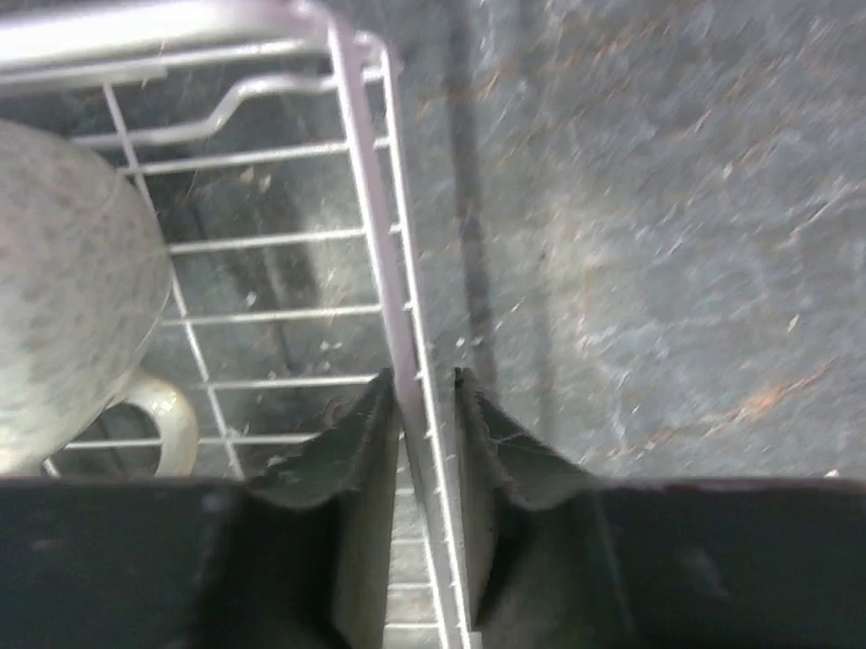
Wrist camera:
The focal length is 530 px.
Query: Straight-line distance, gripper fingertips to the mug at (85,267) (millimeters)? Reply in plain English.
Result: Something like 92mm.
